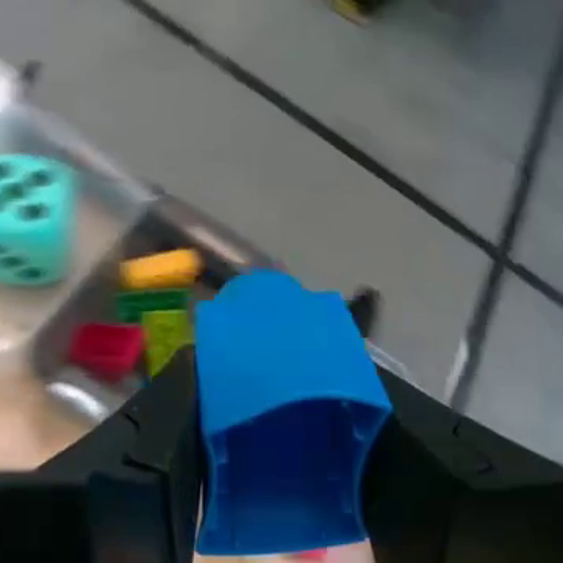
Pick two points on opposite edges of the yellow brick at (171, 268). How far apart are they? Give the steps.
Actual span: about 7.5 cm
Opposite edges: (120, 271), (200, 267)
Span in the image = sqrt((200 - 120)^2 + (271 - 267)^2) = 80 px
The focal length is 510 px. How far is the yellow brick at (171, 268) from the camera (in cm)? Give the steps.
Depth = focal length * actual span / span in the image = 510 * 7.5 / 80 = 47.8 cm
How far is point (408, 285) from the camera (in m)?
1.79
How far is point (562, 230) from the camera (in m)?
2.23
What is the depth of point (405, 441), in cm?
7.2
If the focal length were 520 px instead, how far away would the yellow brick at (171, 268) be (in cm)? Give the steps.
Depth = focal length * actual span / span in the image = 520 * 7.5 / 80 = 48.8 cm
